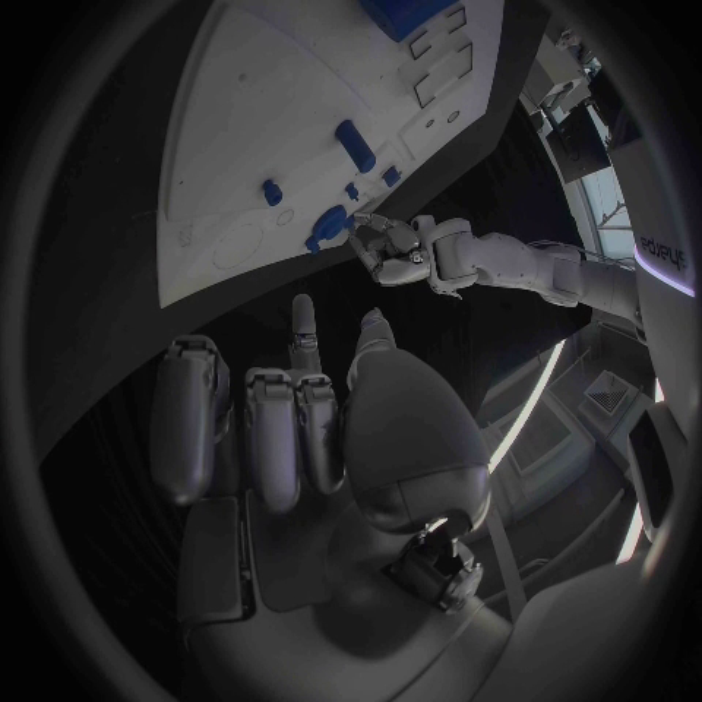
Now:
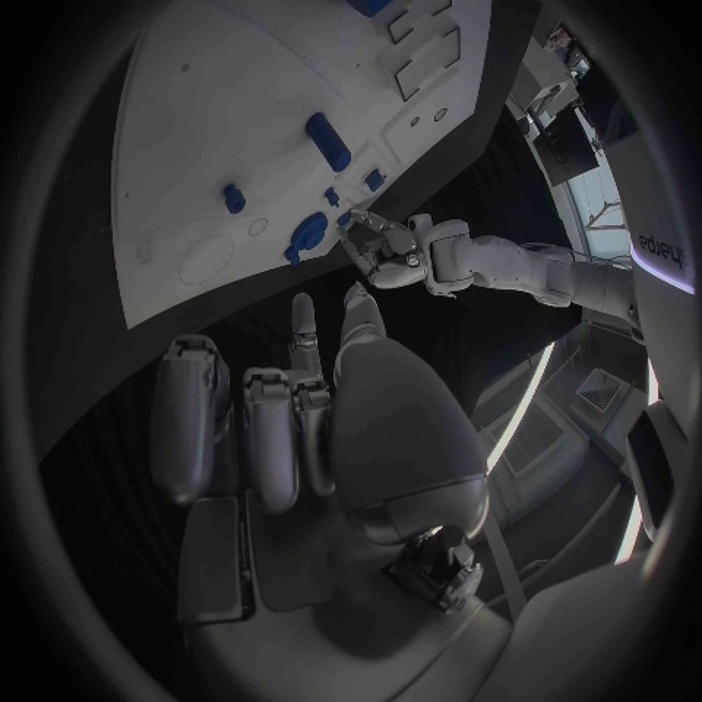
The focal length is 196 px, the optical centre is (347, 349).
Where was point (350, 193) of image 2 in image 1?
[368, 188]
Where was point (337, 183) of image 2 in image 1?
[357, 179]
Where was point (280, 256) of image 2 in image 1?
[301, 245]
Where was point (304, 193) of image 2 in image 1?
[328, 188]
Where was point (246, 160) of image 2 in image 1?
[284, 159]
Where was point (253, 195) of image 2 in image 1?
[286, 189]
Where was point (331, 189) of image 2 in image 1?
[351, 184]
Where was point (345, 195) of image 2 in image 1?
[364, 189]
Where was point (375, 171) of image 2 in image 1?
[391, 168]
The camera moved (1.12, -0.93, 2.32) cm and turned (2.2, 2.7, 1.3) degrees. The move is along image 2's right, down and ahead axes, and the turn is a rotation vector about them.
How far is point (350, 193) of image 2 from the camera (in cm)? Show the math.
Match in image 1: (368, 188)
Lens distortion: too large to triangulate
Depth ≈ 27.0 cm
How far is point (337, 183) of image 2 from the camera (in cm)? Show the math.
Match in image 1: (357, 179)
Lens distortion: too large to triangulate
Depth ≈ 22.2 cm
